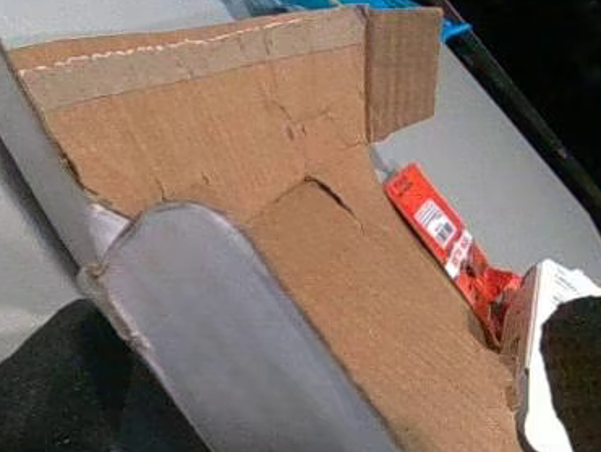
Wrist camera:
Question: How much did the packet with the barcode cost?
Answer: Can't tell from the photo.

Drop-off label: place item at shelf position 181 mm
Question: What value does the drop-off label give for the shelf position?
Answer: 181 mm

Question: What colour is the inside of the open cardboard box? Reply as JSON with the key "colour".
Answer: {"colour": "brown"}

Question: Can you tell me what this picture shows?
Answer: An opened, creased cardboard box lies on a pale grey surface, with a red packet bearing a barcode label and a white item beside it.

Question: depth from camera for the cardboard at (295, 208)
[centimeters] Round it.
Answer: 19

